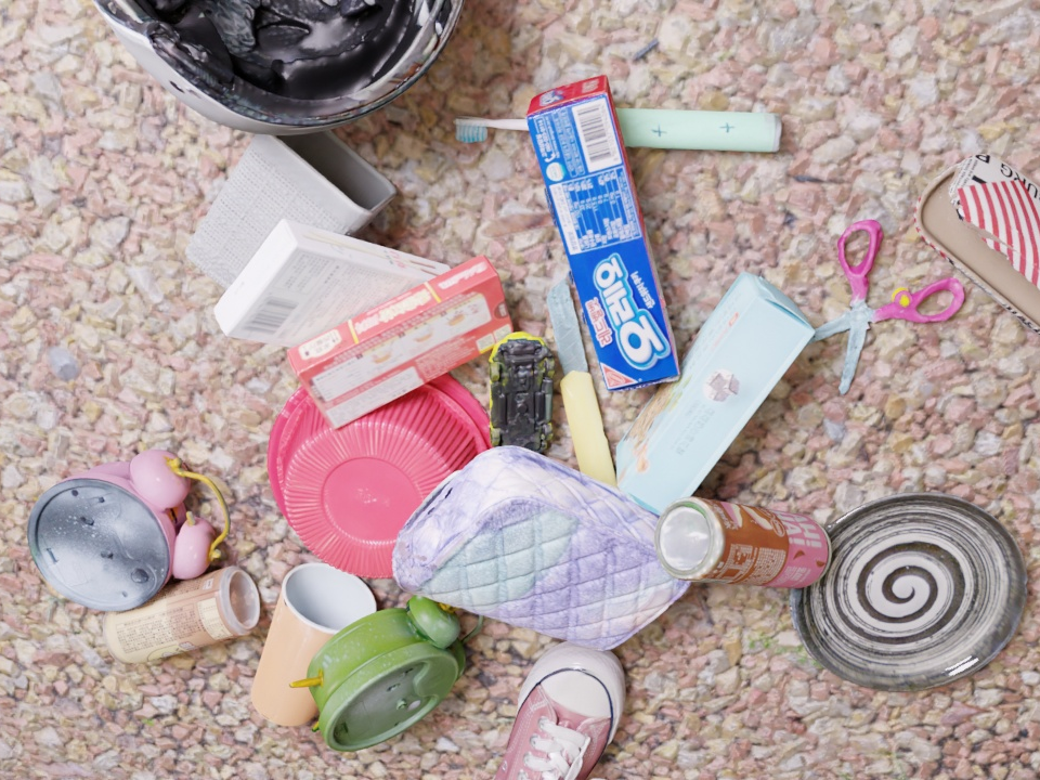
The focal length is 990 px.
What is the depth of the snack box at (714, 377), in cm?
71.4
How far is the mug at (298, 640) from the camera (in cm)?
82.2
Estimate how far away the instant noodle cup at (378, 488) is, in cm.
76.7
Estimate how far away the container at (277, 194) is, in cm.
69.3
